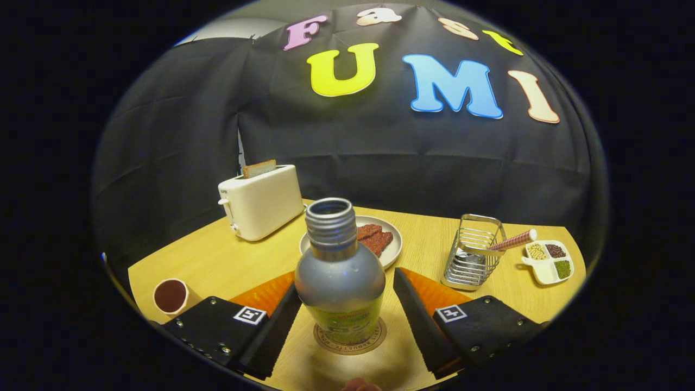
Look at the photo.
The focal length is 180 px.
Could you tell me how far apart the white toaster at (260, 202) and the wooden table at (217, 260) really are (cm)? Approximately 20.3 centimeters
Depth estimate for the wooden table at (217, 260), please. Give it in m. Approximately 0.311 meters
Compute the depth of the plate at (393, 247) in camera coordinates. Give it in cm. Approximately 32.7 centimeters
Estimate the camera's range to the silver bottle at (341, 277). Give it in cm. Approximately 9.0 centimeters
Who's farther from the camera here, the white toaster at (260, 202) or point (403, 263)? The white toaster at (260, 202)
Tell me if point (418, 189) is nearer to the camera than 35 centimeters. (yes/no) No
